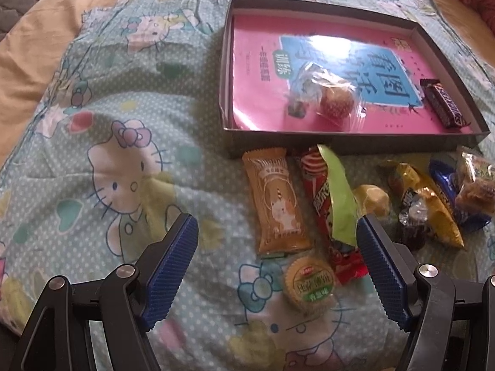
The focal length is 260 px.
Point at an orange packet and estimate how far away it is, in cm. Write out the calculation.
Pixel: (279, 202)
Edge pixels: (268, 149), (286, 254)
Size in the image = sqrt((286 - 268)^2 + (254 - 149)^2) = 107 px
Actual size: about 7.9 cm
Depth = focal length * actual size / size in the image = 260 * 7.9 / 107 = 19.2 cm
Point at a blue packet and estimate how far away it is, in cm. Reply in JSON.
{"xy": [453, 193], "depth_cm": 20.3}
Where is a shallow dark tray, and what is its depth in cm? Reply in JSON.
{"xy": [340, 143], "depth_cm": 21.2}
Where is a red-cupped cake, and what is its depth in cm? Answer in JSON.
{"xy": [334, 102], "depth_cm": 22.5}
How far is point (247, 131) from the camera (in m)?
0.190
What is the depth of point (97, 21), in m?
0.270
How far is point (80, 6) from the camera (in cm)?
28.8
